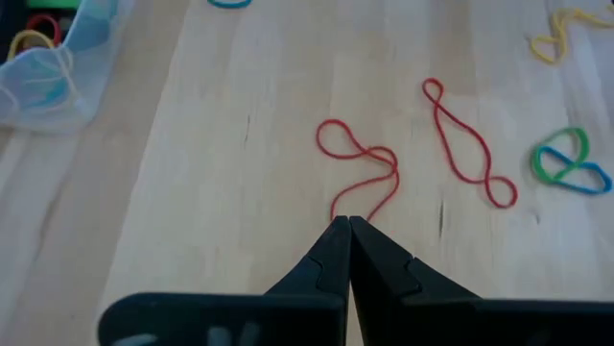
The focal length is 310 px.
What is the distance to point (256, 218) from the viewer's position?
9.07 inches

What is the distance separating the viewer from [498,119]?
290 millimetres

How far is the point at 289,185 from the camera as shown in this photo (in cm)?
24.2

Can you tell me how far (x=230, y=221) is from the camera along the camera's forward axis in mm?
227

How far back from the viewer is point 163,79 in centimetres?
25.6

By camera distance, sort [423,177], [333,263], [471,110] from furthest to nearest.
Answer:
[471,110]
[423,177]
[333,263]

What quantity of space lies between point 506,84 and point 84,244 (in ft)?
1.265

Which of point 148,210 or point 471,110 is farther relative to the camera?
point 471,110

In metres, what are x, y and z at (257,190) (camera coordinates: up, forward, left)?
(-0.011, 0.237, 0.040)

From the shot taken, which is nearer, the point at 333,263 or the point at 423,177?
the point at 333,263

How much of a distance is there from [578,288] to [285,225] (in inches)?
9.47

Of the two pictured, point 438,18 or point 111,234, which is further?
point 438,18

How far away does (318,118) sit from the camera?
264 mm

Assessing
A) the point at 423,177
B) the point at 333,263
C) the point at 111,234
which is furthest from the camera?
the point at 423,177

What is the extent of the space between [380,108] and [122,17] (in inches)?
9.43

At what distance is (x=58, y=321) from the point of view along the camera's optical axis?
0.633ft

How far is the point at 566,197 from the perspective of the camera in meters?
0.273

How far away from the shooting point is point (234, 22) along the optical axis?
11.17 inches

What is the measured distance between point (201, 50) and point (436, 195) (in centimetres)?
23.5

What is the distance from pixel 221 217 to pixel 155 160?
2.64 inches

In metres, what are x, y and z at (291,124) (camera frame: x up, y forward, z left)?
(0.043, 0.259, 0.016)

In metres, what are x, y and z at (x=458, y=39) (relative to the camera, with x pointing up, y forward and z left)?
(0.139, 0.315, -0.151)

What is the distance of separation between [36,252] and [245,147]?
0.508ft
